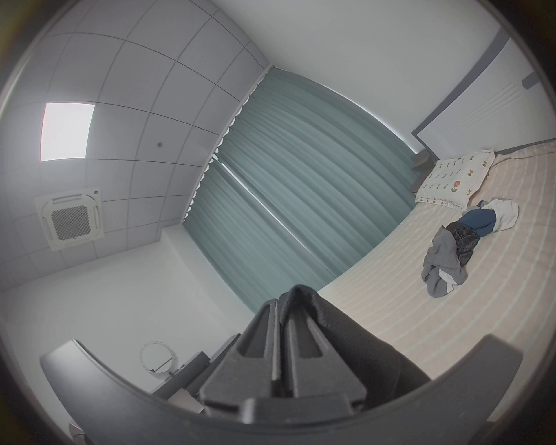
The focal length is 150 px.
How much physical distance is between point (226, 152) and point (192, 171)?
0.67 m

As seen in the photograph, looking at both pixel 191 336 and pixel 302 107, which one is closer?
pixel 302 107

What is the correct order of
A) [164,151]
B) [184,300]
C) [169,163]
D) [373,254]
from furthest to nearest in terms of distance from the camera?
[184,300], [169,163], [164,151], [373,254]

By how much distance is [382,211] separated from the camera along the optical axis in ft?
4.72

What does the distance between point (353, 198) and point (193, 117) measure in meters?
2.21

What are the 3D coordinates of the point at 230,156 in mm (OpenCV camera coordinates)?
(-715, -1015, 2116)

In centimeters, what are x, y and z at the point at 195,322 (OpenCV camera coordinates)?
(-134.5, 163.5, 199.3)

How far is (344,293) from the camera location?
42.09 inches

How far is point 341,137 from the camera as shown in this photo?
1477 mm

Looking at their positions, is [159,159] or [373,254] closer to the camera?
[373,254]

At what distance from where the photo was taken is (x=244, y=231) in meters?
2.23

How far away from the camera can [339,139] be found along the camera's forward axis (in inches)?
58.71

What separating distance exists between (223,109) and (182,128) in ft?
2.12

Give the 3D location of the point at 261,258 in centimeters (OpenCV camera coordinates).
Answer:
(-23.6, 52.1, 218.3)

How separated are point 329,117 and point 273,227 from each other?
5.065 ft

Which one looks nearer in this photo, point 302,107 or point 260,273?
point 302,107

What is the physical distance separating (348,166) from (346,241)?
2.829ft

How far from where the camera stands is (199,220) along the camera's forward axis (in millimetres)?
2643

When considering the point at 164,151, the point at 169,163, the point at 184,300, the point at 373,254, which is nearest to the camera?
the point at 373,254

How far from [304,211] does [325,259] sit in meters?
0.65

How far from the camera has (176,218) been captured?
269.7cm

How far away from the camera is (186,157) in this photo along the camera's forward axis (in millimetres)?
1916

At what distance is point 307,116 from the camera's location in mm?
1574
